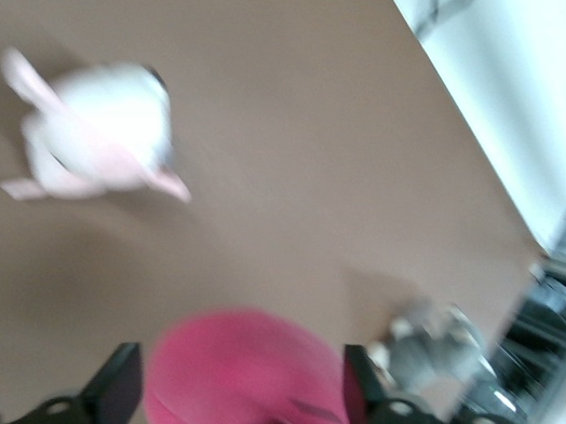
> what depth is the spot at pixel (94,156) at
Looks like 34.2 centimetres.
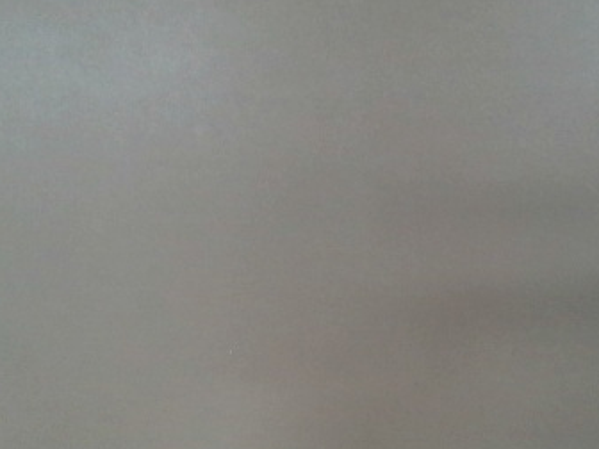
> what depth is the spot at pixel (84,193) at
Looks like 61.8 centimetres.
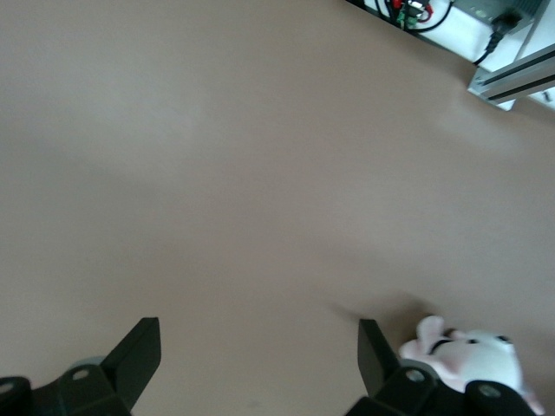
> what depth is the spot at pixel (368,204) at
Looks like 56.2 centimetres.
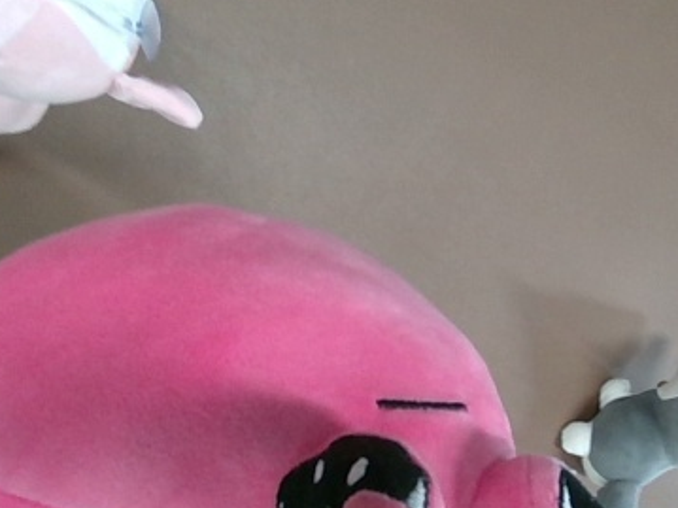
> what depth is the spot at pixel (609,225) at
Looks like 75.1 centimetres.
